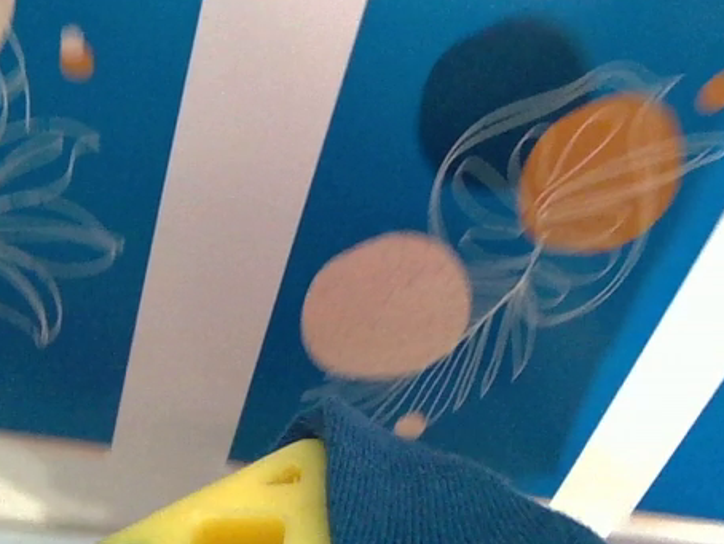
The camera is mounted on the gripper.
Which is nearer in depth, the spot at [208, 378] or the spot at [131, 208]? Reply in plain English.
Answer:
In the depth comparison of the spot at [208, 378] and the spot at [131, 208], the closer one is the spot at [131, 208].
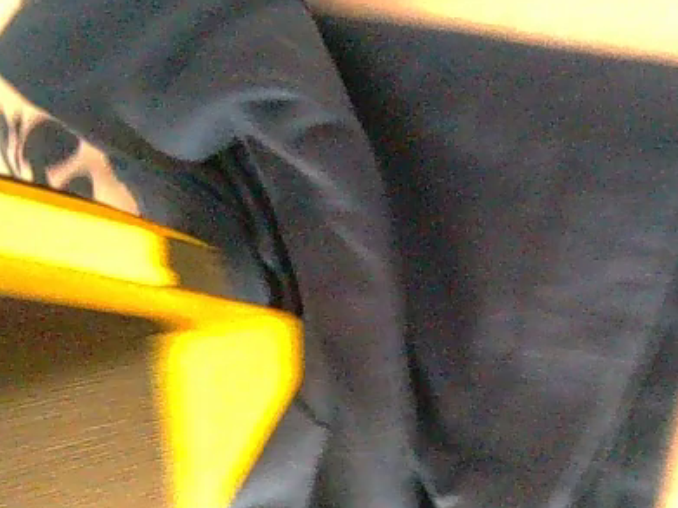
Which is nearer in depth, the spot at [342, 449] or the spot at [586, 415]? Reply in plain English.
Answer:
In the depth comparison of the spot at [342, 449] and the spot at [586, 415], the closer one is the spot at [586, 415].
